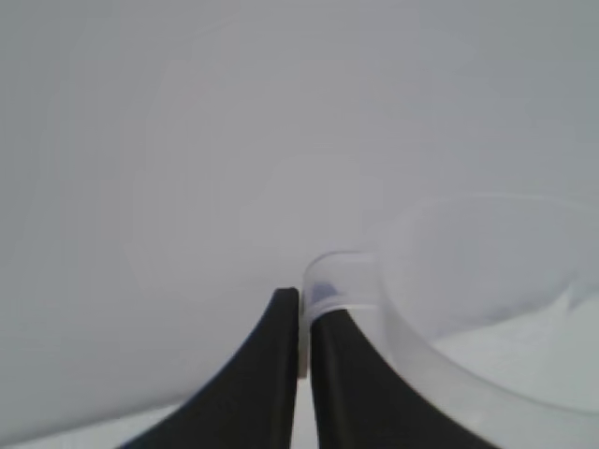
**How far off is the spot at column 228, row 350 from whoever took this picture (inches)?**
13.4

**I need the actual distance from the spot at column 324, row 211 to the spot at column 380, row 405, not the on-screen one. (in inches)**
10.6

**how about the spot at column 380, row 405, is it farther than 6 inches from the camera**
no

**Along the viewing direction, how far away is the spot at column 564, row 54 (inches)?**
13.7

